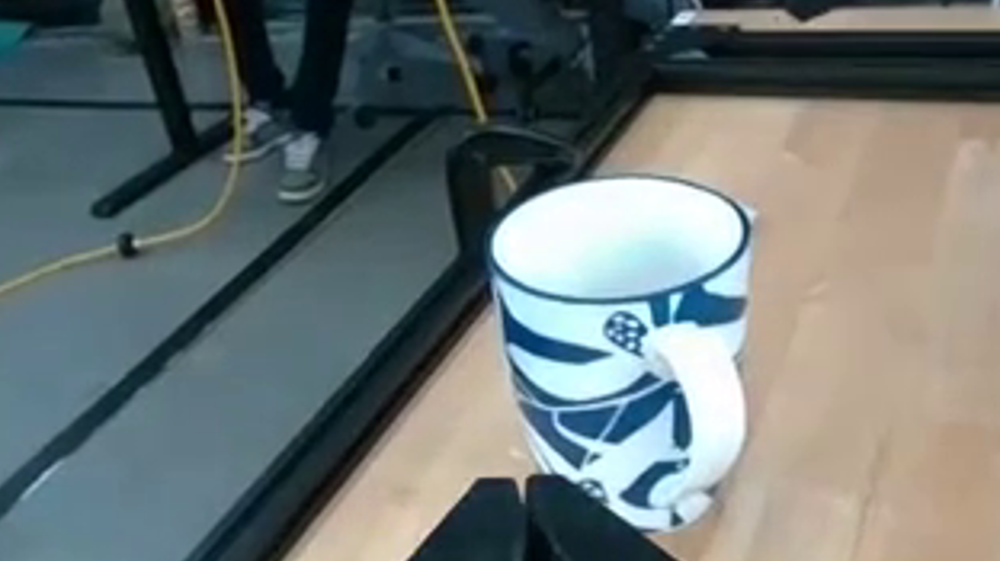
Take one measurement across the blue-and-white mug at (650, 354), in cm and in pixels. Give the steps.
Physical span: about 7.4 cm
Endpoints: (508, 354), (738, 354)
Span in the image = 738 - 508 = 230 px
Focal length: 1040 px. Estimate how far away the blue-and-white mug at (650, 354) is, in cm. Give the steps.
Distance from the camera = focal length * physical span / span in the image = 1040 * 7.4 / 230 = 33.5 cm
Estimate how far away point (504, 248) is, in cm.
35.0
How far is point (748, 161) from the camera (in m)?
0.610
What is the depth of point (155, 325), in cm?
237.3
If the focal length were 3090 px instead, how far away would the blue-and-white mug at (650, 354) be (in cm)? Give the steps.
Distance from the camera = focal length * physical span / span in the image = 3090 * 7.4 / 230 = 99.4 cm
